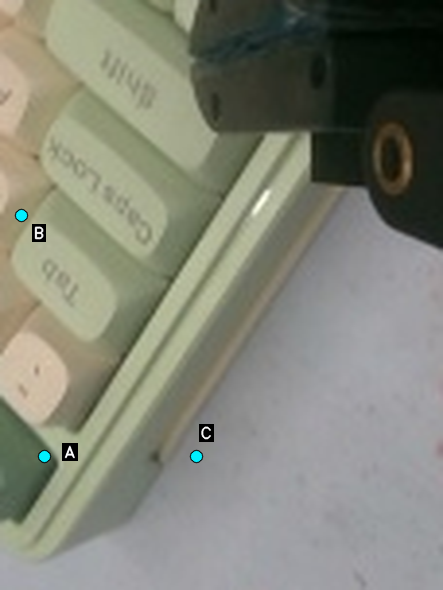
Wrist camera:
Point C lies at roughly 7.7 inches from the camera.
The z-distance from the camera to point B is 6.2 inches.
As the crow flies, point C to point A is 1.4 inches.
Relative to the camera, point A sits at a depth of 6.8 inches.
